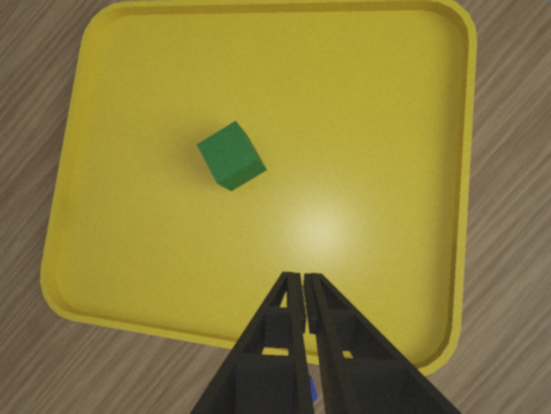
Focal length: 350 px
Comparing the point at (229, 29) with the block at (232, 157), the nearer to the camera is the block at (232, 157).
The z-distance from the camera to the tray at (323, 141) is 21.5 centimetres.
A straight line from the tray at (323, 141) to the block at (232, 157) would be 5.9 centimetres long.
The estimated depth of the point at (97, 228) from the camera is 23.6 centimetres.
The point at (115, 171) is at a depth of 23.8 centimetres.
